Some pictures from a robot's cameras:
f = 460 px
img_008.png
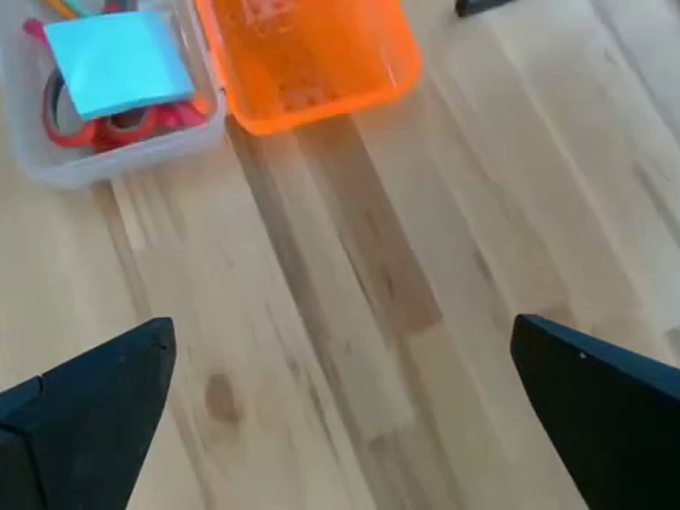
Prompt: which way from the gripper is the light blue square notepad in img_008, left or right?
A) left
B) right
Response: A) left

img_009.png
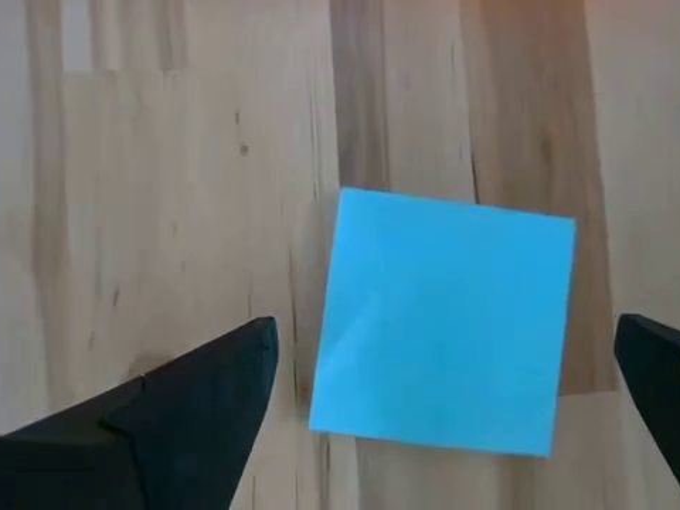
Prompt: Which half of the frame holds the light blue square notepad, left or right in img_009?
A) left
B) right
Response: B) right

